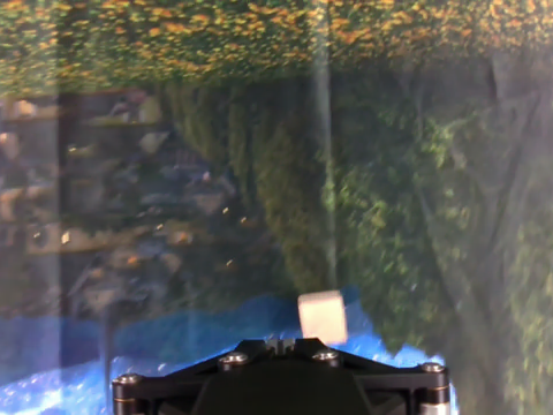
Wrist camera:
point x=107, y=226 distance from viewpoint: 38.5 centimetres.
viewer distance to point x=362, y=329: 38.1 centimetres.
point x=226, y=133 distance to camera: 38.3 centimetres.
